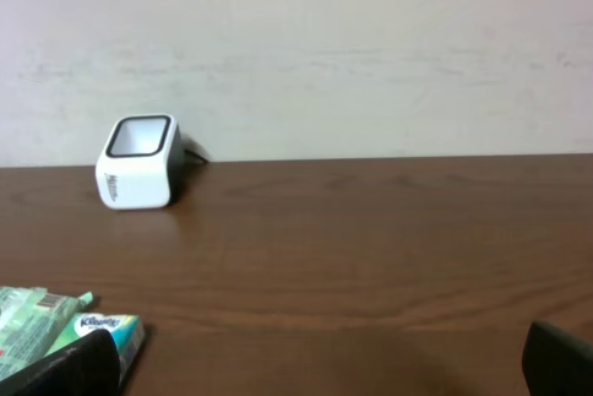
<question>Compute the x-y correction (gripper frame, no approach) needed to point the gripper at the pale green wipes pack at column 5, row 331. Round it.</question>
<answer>Left by 22 cm, down by 12 cm.</answer>
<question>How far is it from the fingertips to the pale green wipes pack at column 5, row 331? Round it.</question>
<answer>30 cm.</answer>
